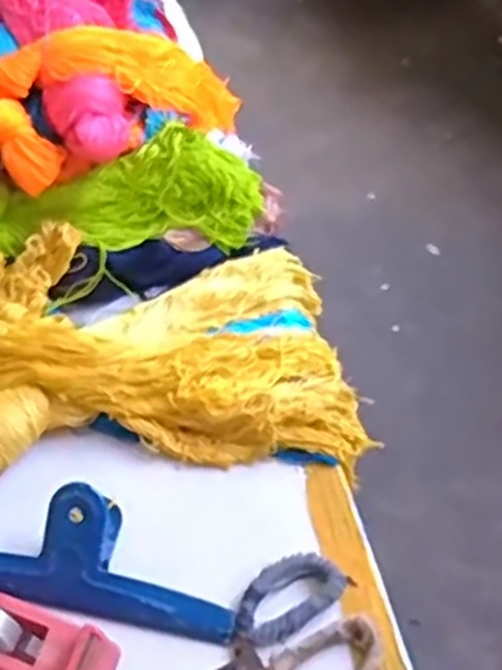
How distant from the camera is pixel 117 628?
2.279 feet

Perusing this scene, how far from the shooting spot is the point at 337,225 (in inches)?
74.02

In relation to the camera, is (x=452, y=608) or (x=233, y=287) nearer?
(x=233, y=287)

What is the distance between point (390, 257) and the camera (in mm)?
1888

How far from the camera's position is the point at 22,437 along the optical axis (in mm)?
770

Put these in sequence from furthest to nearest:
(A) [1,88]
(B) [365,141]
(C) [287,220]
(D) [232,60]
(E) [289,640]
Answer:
(D) [232,60], (B) [365,141], (C) [287,220], (A) [1,88], (E) [289,640]

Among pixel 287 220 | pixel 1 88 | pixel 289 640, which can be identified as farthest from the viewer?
pixel 287 220

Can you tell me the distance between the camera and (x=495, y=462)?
1.567 meters

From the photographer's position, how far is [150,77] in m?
0.914

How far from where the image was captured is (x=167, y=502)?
760 millimetres

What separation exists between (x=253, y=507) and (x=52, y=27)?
0.577 meters

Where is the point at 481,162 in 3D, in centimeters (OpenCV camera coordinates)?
(60.6, -45.4, 208.7)

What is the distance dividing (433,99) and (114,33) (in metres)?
1.612

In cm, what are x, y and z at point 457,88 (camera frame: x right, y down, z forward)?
(63.6, -76.0, 242.8)

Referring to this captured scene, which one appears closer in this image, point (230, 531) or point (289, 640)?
point (289, 640)

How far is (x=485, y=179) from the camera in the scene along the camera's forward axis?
6.731 ft

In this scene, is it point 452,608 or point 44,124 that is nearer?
point 44,124

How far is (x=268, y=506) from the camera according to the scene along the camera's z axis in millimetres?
762

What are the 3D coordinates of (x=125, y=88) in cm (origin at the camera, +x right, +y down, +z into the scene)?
(-14.3, -28.2, 88.5)

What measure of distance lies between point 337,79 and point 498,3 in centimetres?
55.7

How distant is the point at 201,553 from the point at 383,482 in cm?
81.6

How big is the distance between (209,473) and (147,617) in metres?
0.150

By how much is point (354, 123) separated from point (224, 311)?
5.131ft
